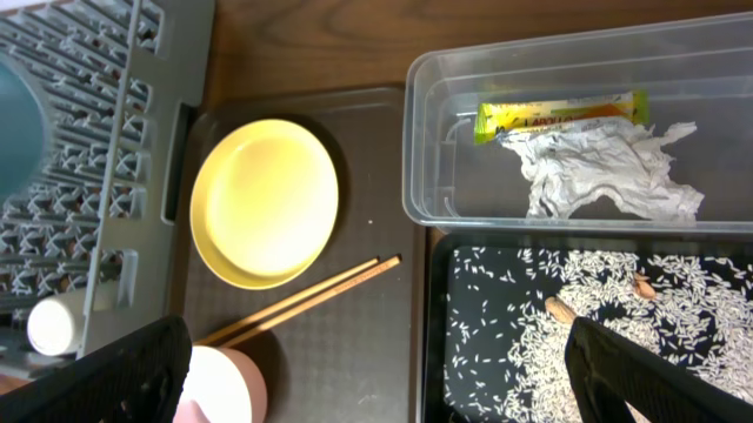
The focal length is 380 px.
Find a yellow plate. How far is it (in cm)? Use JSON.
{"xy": [265, 188], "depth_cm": 43.2}
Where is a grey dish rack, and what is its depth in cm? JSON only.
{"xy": [113, 53], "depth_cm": 45.0}
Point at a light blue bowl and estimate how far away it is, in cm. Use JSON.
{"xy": [25, 118], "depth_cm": 27.4}
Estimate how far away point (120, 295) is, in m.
0.400
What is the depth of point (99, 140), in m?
0.478
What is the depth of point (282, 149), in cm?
42.9
